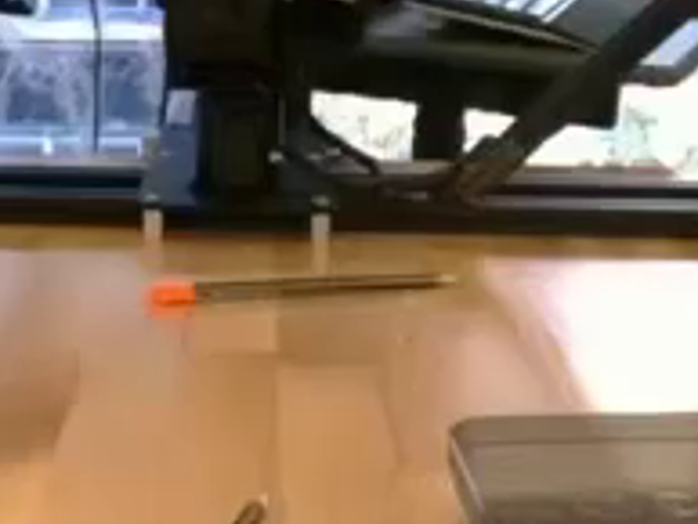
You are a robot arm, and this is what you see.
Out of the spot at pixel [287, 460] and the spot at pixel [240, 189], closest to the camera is the spot at pixel [287, 460].
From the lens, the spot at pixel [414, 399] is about 549 millimeters away.
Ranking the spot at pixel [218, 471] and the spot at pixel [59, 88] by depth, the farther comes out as the spot at pixel [59, 88].
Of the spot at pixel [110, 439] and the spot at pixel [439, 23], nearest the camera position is the spot at pixel [110, 439].
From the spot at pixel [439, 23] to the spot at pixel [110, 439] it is 689 millimeters.
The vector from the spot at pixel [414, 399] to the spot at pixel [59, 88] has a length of 2962 millimeters.
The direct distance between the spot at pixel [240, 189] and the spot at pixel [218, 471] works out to 313 millimeters.
